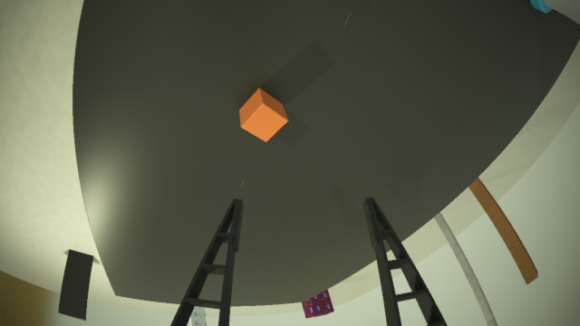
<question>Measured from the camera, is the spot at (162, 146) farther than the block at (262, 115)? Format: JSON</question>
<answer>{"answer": true}</answer>
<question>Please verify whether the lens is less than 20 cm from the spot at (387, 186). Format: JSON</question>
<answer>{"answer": false}</answer>
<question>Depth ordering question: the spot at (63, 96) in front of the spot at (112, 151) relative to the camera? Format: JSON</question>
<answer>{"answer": false}</answer>
